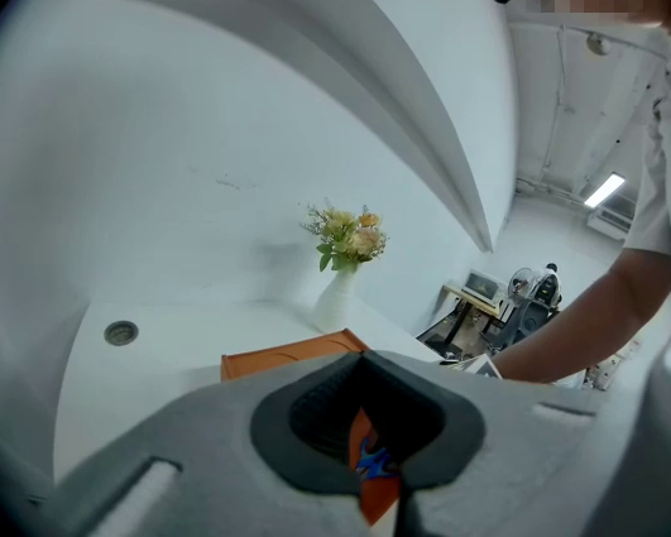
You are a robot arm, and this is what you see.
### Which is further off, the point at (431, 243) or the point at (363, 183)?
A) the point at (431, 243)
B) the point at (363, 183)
A

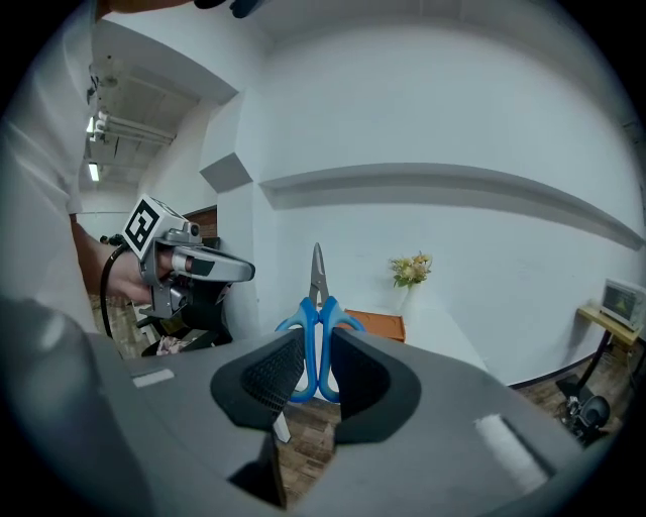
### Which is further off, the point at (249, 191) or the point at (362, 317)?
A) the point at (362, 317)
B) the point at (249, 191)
B

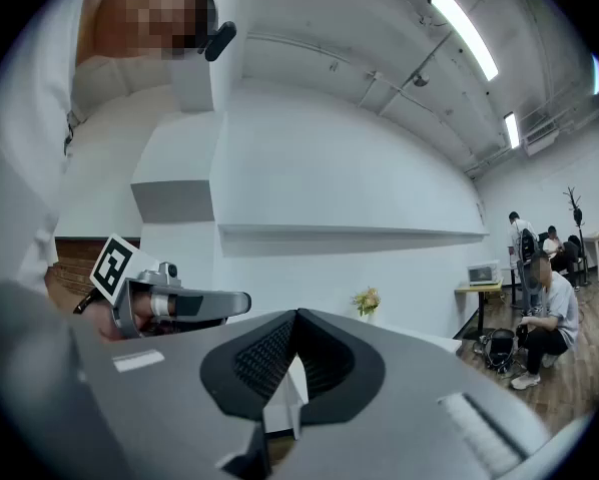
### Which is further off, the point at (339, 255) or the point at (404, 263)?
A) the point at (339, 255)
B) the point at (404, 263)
B

